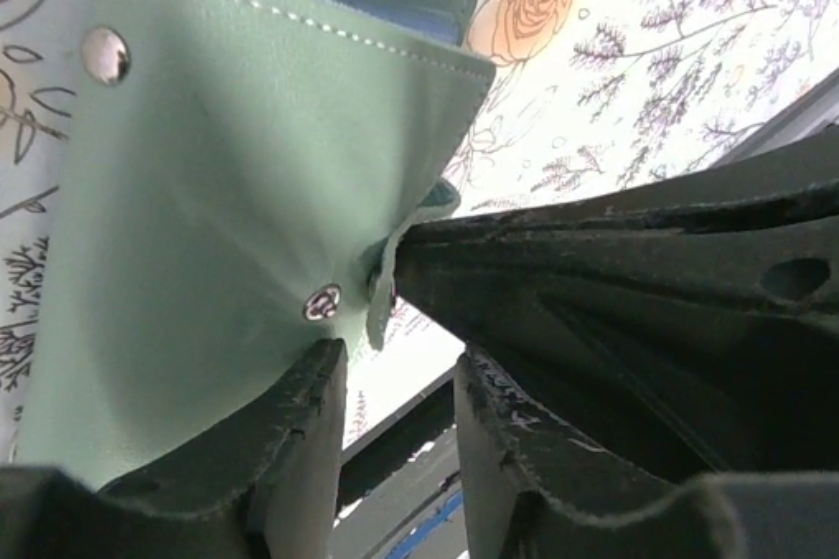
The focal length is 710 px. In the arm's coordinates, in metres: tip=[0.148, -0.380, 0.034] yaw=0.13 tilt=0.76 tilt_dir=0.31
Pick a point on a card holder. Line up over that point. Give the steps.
Card holder: pixel (231, 175)
Going straight down, the gripper lands at: (327, 297)
Offset right in the image ~ -0.026 m
Offset up in the image ~ 0.055 m
Image right, in the arm's axes = (cos(yaw), sin(yaw)) = (cos(0.13), sin(0.13)) = (0.992, 0.130)
Image up, in the arm's axes = (-sin(yaw), cos(yaw)) = (-0.130, 0.992)
Move = offset right * image right + offset up * image up = -0.026 * (0.992, 0.130) + 0.055 * (-0.130, 0.992) = (-0.033, 0.051) m
Goal = tip + move = (0.148, -0.380) + (-0.033, 0.051) = (0.115, -0.329) m
Distance to move = sqrt((-0.033)**2 + 0.051**2) = 0.061 m
Lined up to begin with (within 0.02 m)? 0.061 >= 0.02, so no
